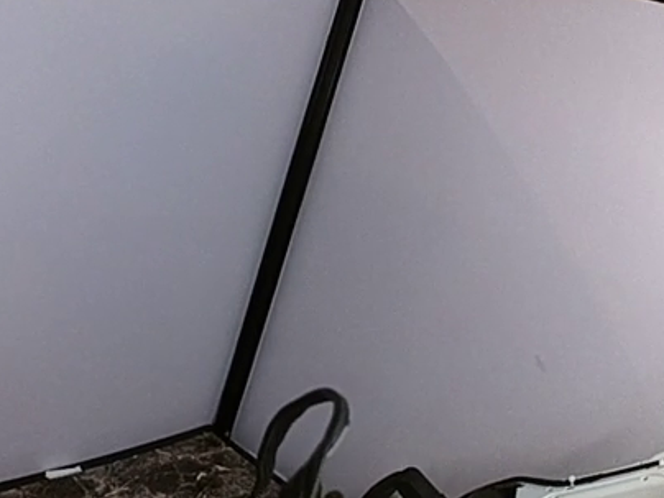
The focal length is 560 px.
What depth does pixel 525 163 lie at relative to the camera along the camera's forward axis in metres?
0.787

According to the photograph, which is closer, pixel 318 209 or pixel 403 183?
pixel 403 183

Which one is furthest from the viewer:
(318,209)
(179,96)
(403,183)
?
(318,209)

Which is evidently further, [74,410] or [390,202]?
[390,202]

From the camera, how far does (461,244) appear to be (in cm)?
84.8

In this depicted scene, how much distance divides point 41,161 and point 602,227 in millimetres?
740

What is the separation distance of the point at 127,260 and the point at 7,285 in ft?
0.628

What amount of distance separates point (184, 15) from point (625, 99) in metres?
0.619

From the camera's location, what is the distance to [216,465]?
3.083 feet

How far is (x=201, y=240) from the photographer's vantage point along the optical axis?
0.889m

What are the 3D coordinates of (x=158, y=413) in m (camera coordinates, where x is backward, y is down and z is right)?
(-0.954, 0.299, -0.307)

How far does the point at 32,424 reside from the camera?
2.392 ft

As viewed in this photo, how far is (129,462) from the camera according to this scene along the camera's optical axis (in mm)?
861

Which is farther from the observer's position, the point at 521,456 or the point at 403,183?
the point at 403,183

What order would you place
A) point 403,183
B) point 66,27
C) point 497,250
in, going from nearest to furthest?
1. point 66,27
2. point 497,250
3. point 403,183

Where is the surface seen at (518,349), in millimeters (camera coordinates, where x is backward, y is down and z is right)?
(-799, 149, 277)

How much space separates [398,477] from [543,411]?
31.6 cm

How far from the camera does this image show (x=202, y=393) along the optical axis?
3.424 ft

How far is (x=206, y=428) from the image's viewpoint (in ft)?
3.549

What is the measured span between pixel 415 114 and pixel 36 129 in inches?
22.44

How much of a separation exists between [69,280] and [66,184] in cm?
13.7

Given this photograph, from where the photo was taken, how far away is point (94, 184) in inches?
27.07

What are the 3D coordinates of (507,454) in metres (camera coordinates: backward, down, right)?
(-0.806, 0.317, 0.272)
